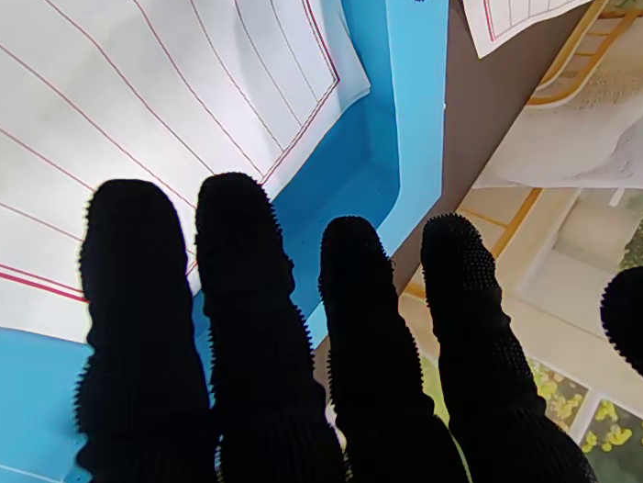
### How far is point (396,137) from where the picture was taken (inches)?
Somewhere near 9.0in.

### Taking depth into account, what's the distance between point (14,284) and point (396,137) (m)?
Estimated: 0.154m.

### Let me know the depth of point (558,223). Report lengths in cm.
It's roughly 50.4cm from the lens.

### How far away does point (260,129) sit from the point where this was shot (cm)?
23.1cm or so.

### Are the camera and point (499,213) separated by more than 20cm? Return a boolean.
True

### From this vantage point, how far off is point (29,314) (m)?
That's 0.176m.

